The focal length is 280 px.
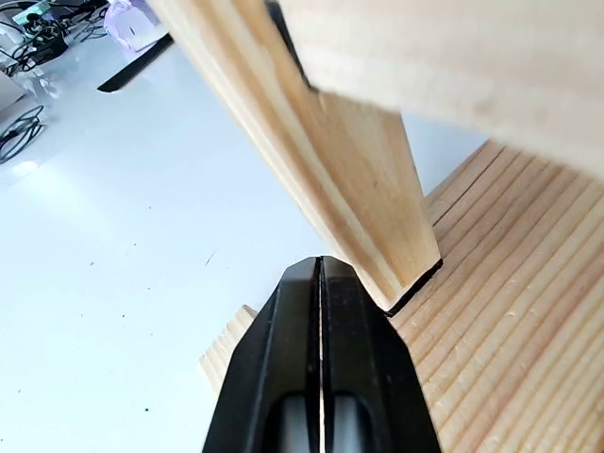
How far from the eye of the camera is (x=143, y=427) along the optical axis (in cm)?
14.1

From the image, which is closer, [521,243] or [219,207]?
[521,243]

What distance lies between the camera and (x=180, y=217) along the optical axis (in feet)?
0.748

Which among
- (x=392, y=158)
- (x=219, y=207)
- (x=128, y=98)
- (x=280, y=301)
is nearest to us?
(x=280, y=301)

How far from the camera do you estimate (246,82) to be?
6.8cm

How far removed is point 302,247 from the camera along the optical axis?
0.180m

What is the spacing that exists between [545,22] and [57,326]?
27.2 centimetres

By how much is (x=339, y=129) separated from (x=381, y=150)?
16mm

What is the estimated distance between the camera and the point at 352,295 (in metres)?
0.073

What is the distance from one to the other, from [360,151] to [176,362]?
14.5 centimetres

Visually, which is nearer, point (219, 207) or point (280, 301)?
point (280, 301)

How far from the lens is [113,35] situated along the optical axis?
0.558m

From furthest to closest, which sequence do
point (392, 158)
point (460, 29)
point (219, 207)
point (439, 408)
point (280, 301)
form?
point (219, 207) → point (439, 408) → point (392, 158) → point (280, 301) → point (460, 29)

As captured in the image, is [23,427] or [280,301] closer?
[280,301]

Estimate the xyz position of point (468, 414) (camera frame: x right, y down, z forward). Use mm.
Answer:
(60, 65, 111)

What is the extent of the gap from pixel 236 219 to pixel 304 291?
0.489ft

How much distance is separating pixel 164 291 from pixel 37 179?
0.297 m

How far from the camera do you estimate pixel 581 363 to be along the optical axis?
0.356ft

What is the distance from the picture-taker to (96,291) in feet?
0.668

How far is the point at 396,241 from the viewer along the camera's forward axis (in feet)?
0.373

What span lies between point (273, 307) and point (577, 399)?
119 millimetres

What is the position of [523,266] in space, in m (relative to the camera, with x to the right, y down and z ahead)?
(0.098, 0.010, 0.133)

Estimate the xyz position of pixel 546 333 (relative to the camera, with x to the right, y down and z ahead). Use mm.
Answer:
(96, 36, 117)
